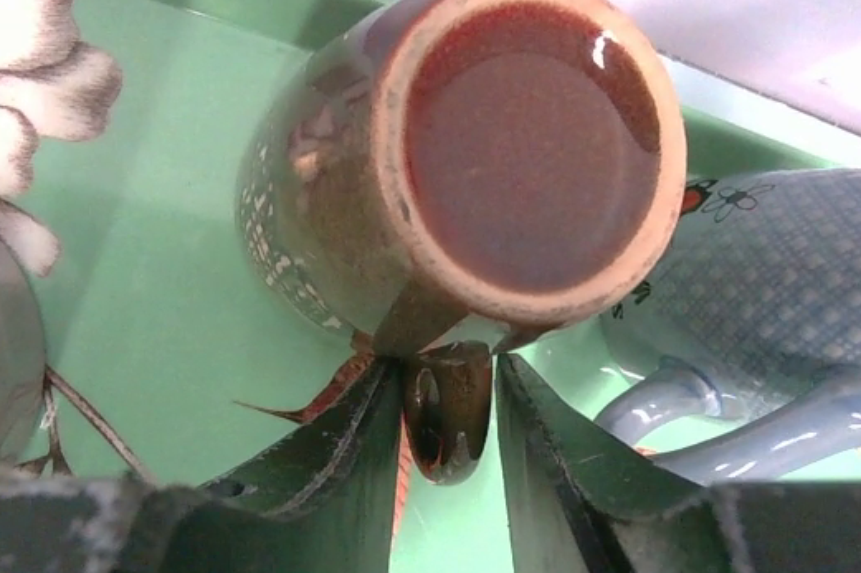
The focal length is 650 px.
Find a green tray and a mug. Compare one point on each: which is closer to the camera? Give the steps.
Green tray: pixel (167, 332), depth ≈ 14.2 cm
Mug: pixel (461, 179), depth ≈ 7.4 cm
Depths: 7.4 < 14.2
Closer: mug
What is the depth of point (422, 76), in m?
0.071
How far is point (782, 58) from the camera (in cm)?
19.6
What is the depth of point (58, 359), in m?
0.135
